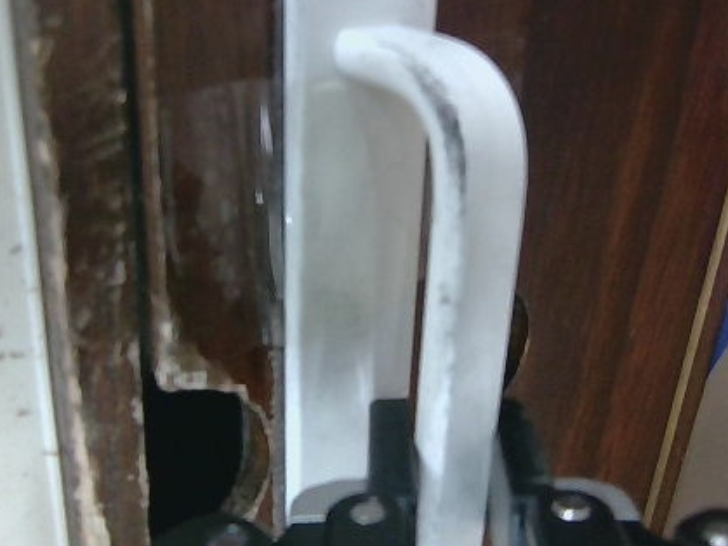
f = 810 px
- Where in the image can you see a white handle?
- [471, 176]
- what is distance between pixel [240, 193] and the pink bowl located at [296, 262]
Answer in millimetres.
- I'd need a view that shows the pink bowl, and this one doesn't.
